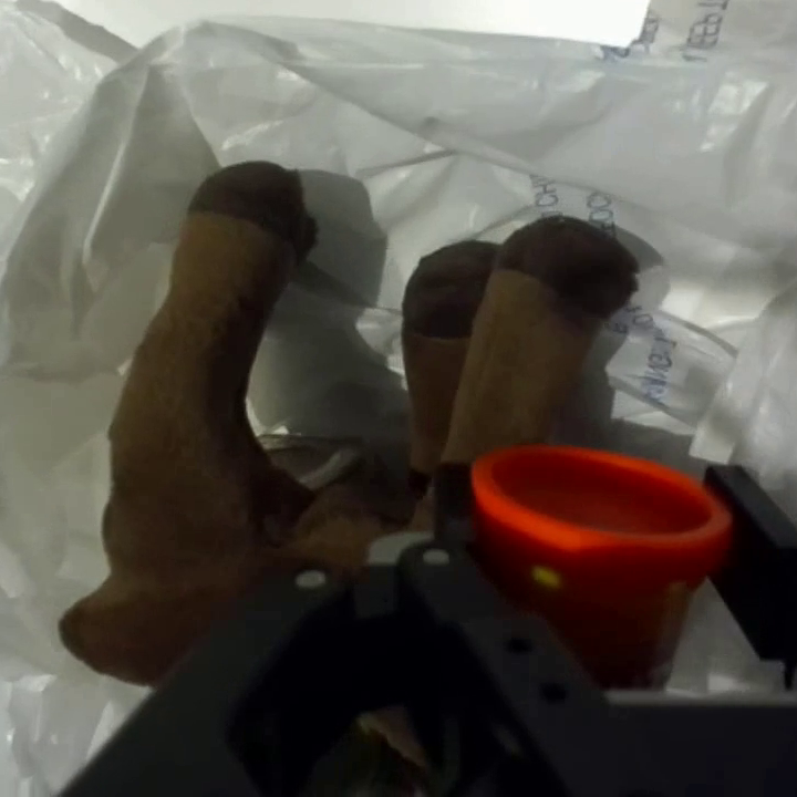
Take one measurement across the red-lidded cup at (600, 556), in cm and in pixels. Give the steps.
Physical size ≈ 4.3 cm
Edge pixels: (471, 487), (689, 604)
Size in the image = sqrt((689 - 471)^2 + (604 - 487)^2) = 247 px
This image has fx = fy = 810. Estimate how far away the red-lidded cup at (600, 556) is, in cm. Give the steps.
Depth = focal length * physical size / size in the image = 810 * 4.3 / 247 = 14.1 cm
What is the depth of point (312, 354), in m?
0.236
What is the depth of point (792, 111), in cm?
16.1
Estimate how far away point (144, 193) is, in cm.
21.7
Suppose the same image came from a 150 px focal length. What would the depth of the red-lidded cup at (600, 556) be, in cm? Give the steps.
Depth = focal length * physical size / size in the image = 150 * 4.3 / 247 = 2.6 cm
